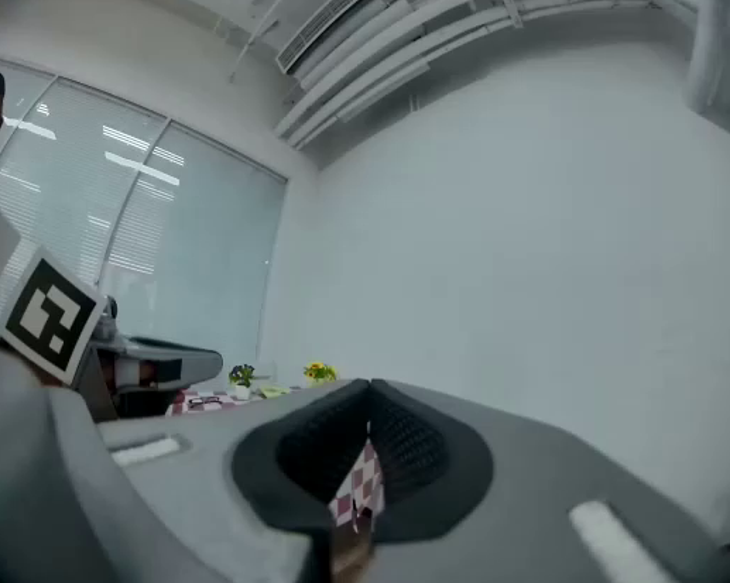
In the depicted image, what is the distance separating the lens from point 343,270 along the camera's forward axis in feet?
4.536

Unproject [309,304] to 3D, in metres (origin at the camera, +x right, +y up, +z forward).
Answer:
(-0.409, -0.097, 1.562)

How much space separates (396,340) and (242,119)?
2.083 metres

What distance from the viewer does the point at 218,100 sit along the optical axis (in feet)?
3.782

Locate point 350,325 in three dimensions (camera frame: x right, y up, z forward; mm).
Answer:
(-83, -200, 1251)

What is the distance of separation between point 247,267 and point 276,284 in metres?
0.247

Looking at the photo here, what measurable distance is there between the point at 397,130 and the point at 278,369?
79.03 inches

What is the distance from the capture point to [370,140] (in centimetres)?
150.8

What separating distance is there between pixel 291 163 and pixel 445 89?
1.426 m

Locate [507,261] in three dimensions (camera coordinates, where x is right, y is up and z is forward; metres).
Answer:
(0.566, 0.111, 0.744)

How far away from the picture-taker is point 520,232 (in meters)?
0.722

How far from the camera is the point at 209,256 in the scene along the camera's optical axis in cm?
124.6

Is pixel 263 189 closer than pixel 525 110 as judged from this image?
No

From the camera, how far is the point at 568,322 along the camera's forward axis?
1.841 feet

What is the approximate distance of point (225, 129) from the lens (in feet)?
4.069

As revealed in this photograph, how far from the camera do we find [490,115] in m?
0.851

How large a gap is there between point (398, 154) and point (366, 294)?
96.4 centimetres

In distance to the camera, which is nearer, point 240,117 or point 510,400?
point 510,400

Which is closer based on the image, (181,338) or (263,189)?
(181,338)

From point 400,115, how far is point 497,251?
1377mm

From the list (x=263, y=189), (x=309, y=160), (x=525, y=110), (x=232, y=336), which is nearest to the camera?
(x=525, y=110)

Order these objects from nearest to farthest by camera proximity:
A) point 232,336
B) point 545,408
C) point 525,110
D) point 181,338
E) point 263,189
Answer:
point 545,408 → point 525,110 → point 181,338 → point 232,336 → point 263,189

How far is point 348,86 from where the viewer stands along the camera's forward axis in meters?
1.155
